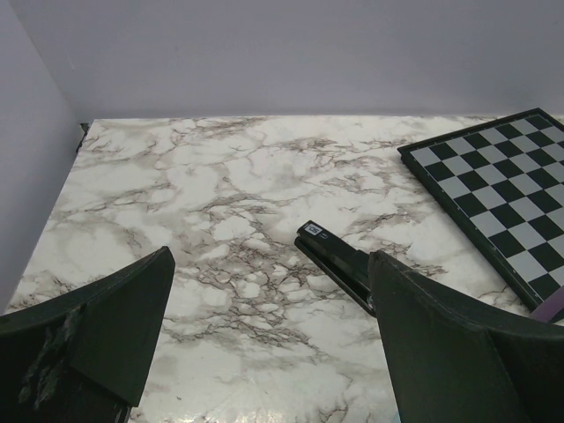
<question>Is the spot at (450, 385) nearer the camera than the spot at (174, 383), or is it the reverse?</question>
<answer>The spot at (450, 385).</answer>
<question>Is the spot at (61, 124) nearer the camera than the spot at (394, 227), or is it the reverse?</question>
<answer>The spot at (394, 227).</answer>
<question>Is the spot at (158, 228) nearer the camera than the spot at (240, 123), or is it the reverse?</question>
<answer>The spot at (158, 228).</answer>
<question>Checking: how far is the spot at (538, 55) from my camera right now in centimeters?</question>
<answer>57.6 centimetres.</answer>
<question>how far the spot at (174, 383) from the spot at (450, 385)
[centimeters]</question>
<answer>35.4 centimetres.</answer>
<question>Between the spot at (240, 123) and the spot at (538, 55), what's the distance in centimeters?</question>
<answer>52.0 centimetres.</answer>
